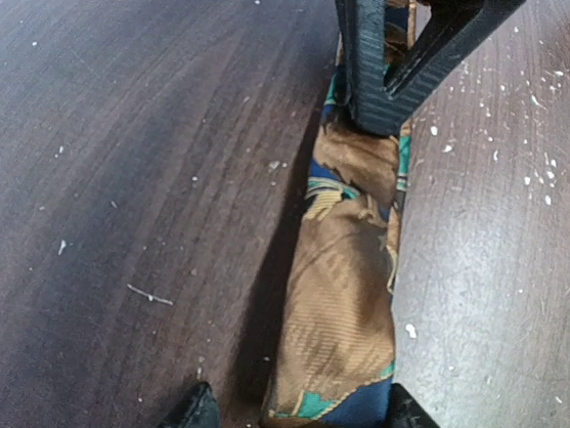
* **the spot at pixel <501, 16> depth value (inches):** 3.4
* **viewer distance to the spot at pixel <553, 266> (inches):** 4.3
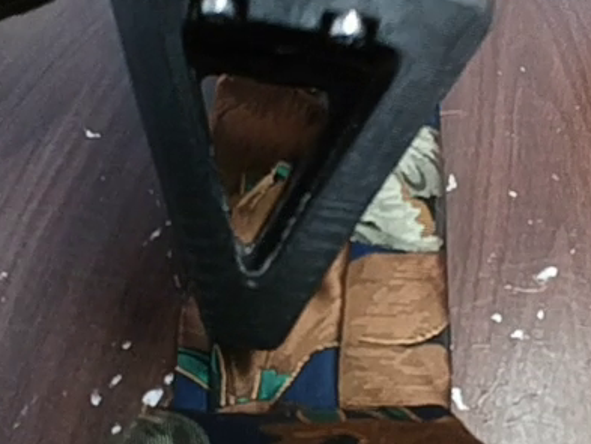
* **the spot at pixel <304, 346> depth value (inches):** 4.5
* **viewer distance to the spot at pixel <381, 199> (inches):** 5.6
